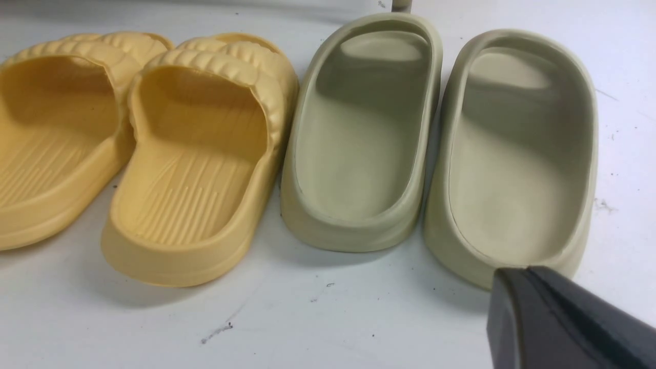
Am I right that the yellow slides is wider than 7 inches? Nope.
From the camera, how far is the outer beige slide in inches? It's roughly 12.0 inches from the lens.
